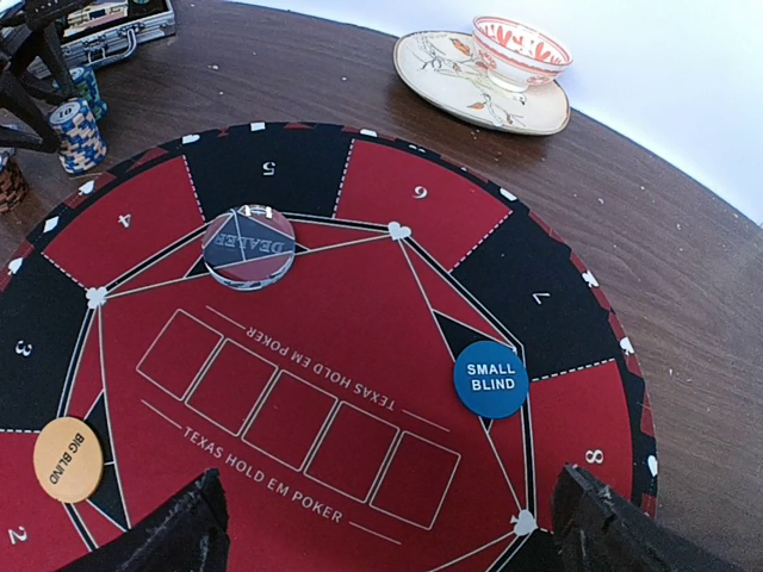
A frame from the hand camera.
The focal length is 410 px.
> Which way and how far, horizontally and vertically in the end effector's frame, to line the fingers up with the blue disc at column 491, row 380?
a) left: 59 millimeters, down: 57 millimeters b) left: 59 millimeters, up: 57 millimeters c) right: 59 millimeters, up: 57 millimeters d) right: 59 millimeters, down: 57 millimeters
d)
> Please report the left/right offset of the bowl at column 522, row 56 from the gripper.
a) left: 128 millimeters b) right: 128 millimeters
b)
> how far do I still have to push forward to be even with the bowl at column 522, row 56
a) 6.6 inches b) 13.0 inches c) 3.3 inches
b)
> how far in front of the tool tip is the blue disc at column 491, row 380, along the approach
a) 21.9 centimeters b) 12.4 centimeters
b)
